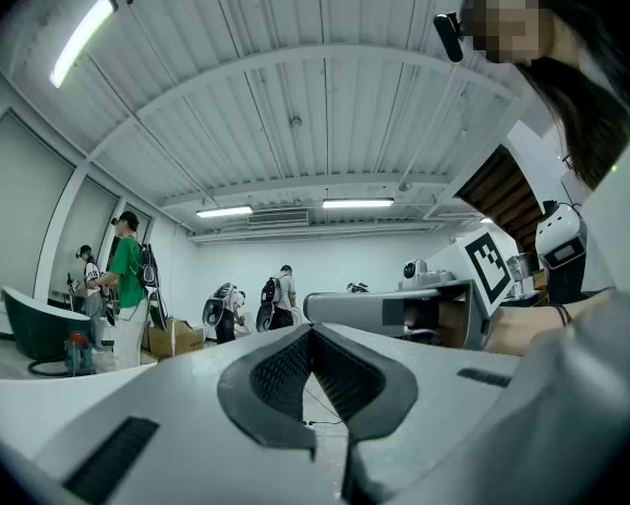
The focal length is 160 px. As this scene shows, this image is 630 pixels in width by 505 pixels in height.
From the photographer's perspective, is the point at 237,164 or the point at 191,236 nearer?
the point at 237,164

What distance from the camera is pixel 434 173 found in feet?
7.655

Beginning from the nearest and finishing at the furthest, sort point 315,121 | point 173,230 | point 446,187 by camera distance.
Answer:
point 315,121
point 446,187
point 173,230

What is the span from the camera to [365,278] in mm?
3694

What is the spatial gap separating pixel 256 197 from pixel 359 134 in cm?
211.3

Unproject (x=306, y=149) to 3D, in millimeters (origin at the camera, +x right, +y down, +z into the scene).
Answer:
(-100, -1377, 1976)

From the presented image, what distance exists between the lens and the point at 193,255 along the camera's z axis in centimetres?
378.5

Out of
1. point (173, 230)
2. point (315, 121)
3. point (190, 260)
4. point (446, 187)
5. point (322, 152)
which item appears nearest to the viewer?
point (315, 121)

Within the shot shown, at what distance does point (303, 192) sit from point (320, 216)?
979mm

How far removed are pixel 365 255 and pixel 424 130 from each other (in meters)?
2.785

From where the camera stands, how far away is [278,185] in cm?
244.8

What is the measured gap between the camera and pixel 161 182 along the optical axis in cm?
214.9

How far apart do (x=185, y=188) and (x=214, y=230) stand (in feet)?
5.501

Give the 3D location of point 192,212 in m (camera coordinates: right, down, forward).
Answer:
(-2.800, -0.902, 3.144)

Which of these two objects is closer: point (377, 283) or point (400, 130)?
point (400, 130)

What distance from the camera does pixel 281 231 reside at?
3.502 meters

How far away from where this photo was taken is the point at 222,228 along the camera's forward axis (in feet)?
12.629

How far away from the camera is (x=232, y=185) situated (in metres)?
2.523

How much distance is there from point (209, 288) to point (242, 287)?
36.19 inches

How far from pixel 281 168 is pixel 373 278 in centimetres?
298.7

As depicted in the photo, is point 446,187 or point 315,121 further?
point 446,187

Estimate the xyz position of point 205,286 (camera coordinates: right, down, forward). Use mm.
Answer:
(-2772, 891, 3674)

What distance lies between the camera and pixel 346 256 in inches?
151.14
